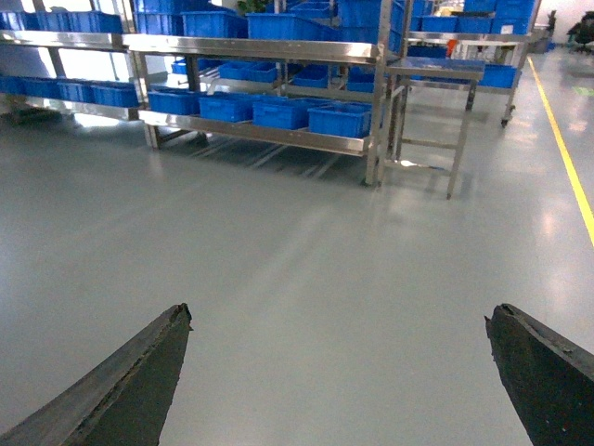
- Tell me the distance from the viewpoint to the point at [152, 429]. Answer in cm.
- 8.2 cm
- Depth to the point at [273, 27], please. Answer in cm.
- 224.5 cm
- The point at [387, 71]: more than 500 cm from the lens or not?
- nope
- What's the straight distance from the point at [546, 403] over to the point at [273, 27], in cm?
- 251.8 cm
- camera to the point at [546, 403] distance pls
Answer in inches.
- 3.2 in
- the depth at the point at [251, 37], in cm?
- 233.0 cm
